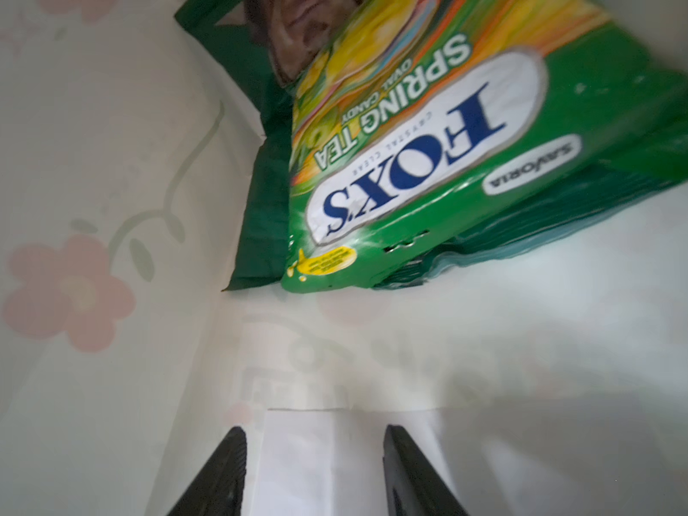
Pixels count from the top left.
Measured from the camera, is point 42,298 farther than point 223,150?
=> No.
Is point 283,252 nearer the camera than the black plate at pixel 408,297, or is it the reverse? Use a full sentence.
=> I can't find the black plate in this picture.
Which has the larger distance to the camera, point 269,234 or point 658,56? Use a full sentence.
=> Depth comparison of point 269,234 and point 658,56: the farther is point 269,234.
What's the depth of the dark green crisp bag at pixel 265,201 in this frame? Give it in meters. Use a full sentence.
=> In this image, the depth of the dark green crisp bag at pixel 265,201 is roughly 0.187 meters.
